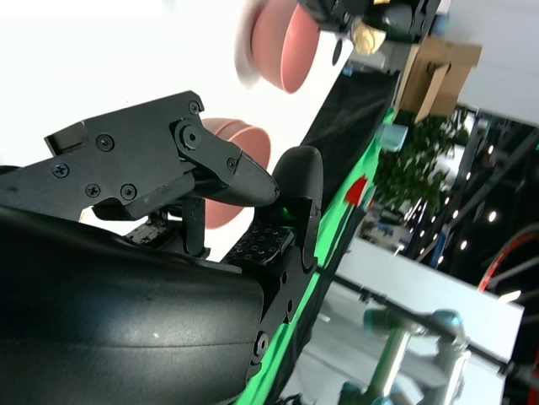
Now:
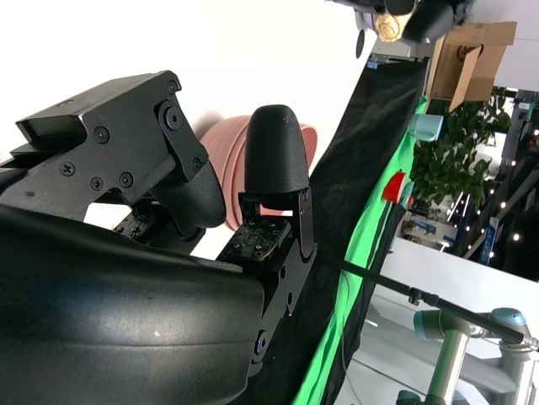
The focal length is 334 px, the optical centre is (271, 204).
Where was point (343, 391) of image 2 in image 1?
[291, 380]
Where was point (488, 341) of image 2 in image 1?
[427, 339]
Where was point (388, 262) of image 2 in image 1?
[345, 261]
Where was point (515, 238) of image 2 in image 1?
[463, 245]
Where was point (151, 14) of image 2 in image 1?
[138, 15]
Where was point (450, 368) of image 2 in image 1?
[391, 363]
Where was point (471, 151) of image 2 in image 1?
[431, 161]
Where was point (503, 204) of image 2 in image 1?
[455, 213]
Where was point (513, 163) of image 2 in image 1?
[468, 175]
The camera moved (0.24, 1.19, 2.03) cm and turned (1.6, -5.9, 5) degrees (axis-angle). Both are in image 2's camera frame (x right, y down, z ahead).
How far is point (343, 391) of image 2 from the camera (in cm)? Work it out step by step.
Same point in image 1: (291, 380)
Lens distortion: small
Without the rotation = (291, 380) rotated by (-1.6, 5.9, -5) degrees = (343, 391)
Parallax in x = 343 − 343 = 0 px, too small to triangulate
Depth by eye ≈ 198.9 cm
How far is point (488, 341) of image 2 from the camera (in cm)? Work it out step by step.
Same point in image 1: (427, 339)
Lens distortion: small
Without the rotation = (427, 339) rotated by (-1.6, 5.9, -5) degrees = (486, 342)
Parallax in x = 486 − 488 = -2 px, too small to triangulate
Depth by eye ≈ 164.7 cm
